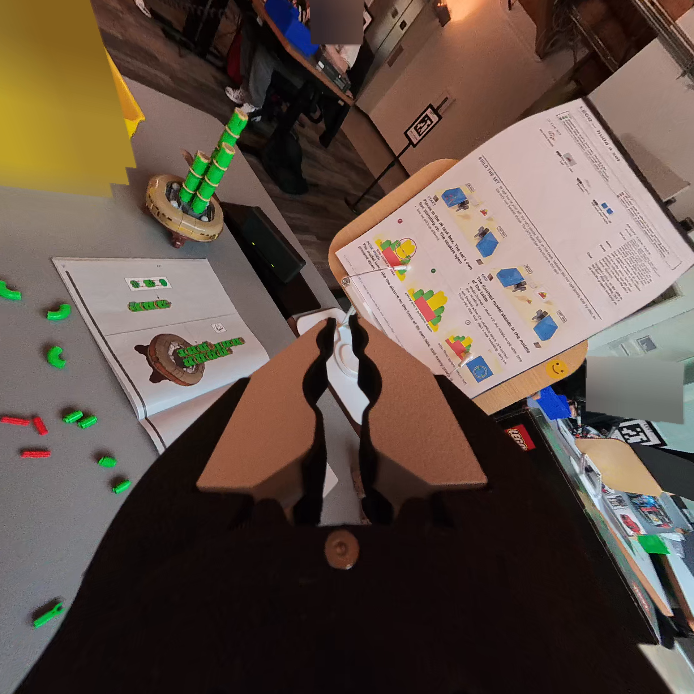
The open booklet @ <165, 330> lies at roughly 348 mm from the camera.
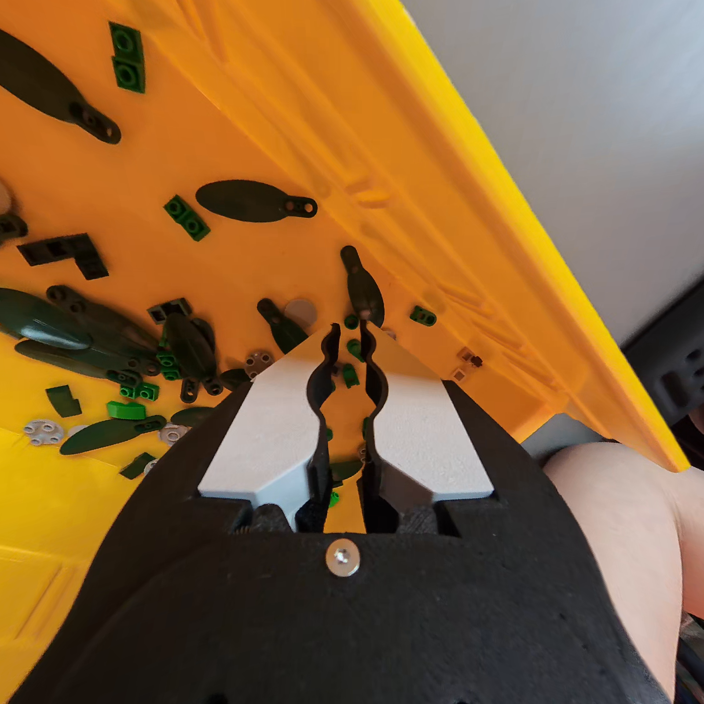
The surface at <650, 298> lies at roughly 199 mm from the camera.
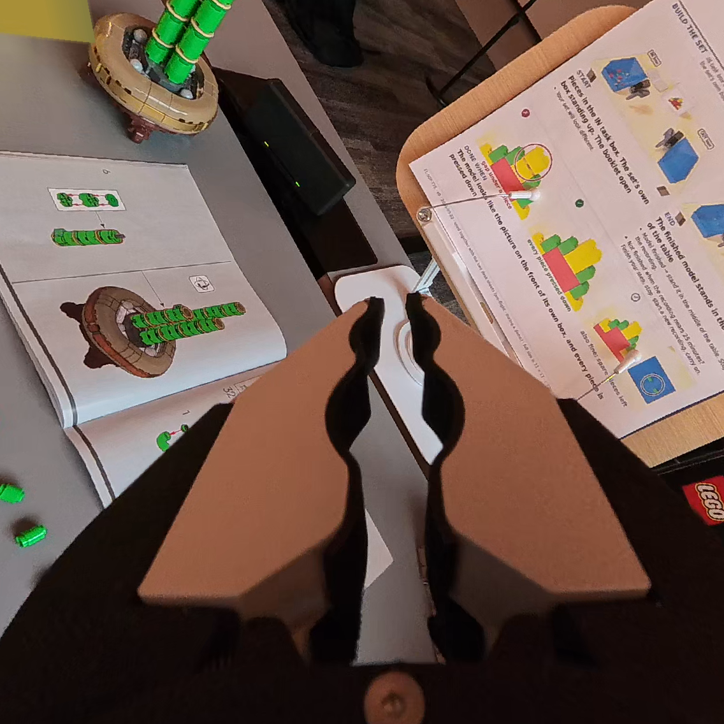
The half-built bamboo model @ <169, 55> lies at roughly 420 mm from the camera.
